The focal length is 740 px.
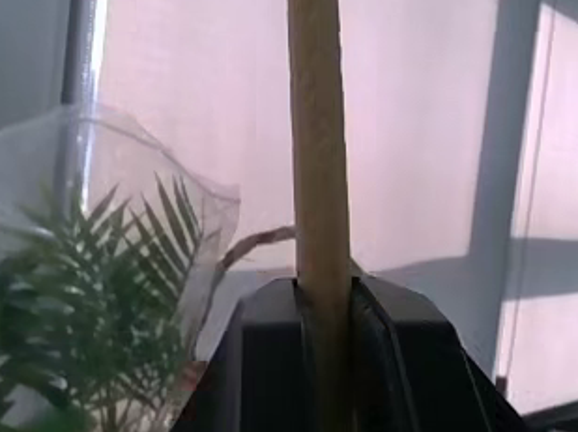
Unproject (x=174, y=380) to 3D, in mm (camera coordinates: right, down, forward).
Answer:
(-78, 112, 495)

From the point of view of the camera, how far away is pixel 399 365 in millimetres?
70

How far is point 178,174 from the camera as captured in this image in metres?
0.507

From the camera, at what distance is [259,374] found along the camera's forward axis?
0.068 meters

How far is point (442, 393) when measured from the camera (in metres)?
0.067

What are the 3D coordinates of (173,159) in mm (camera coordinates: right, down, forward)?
(-80, -38, 506)

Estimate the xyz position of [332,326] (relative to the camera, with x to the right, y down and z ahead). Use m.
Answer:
(0.005, 0.013, 0.089)

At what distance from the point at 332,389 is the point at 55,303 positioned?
423 millimetres

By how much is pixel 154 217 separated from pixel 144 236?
14mm

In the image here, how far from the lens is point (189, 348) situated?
1.675ft

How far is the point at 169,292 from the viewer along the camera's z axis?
505 mm

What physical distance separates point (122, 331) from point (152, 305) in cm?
2.7

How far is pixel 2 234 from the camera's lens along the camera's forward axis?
1.560 feet

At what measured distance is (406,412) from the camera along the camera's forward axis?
0.215 feet

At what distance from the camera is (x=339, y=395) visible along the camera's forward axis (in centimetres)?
8.7

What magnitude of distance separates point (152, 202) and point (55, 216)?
0.210ft

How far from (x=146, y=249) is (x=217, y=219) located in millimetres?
64
